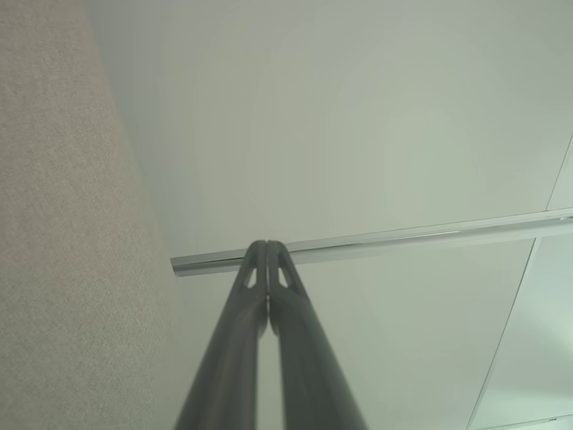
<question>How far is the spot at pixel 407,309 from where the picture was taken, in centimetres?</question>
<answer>The camera is 92.4 cm from the spot at pixel 407,309.</answer>
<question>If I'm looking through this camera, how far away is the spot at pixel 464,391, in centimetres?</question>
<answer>Its depth is about 105.8 cm.</answer>
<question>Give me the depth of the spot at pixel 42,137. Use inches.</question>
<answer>I'd say 7.7 in.</answer>
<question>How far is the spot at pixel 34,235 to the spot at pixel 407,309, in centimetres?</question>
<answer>It's about 97.4 cm.</answer>
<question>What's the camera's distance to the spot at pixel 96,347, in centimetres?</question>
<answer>Approximately 21.2 cm.</answer>
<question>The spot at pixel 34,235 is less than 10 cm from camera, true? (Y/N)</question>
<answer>N</answer>
